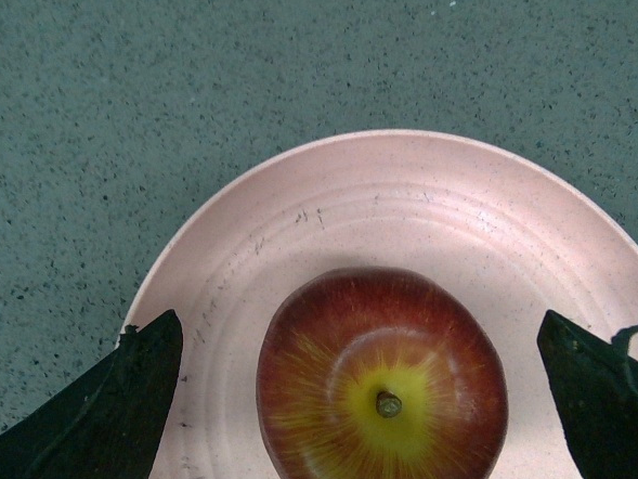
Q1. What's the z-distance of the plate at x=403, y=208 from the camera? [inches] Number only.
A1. 7.7

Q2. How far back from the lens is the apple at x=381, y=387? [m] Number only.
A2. 0.111

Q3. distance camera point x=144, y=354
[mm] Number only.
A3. 81

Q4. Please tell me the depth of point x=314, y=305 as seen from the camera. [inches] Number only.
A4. 4.7

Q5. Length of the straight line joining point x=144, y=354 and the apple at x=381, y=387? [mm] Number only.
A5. 60

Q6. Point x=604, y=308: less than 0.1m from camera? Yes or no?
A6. No

